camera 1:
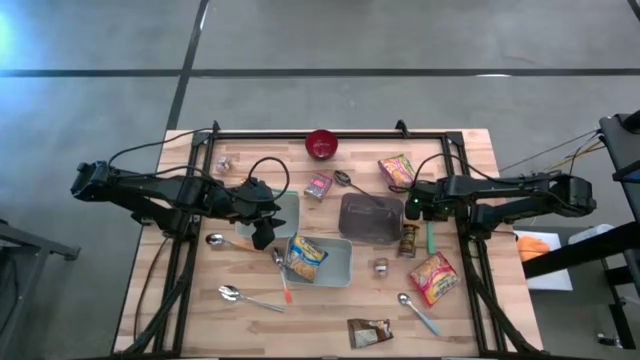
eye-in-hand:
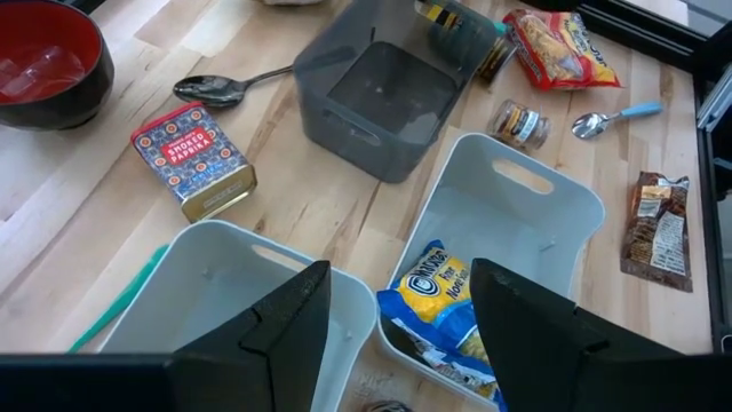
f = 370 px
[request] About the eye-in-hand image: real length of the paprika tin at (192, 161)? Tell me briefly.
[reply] Best guess, 90 millimetres.
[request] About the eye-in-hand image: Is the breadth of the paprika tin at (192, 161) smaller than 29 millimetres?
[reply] no
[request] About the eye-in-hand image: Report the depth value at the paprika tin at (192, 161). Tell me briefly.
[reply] Estimated at 297 millimetres.
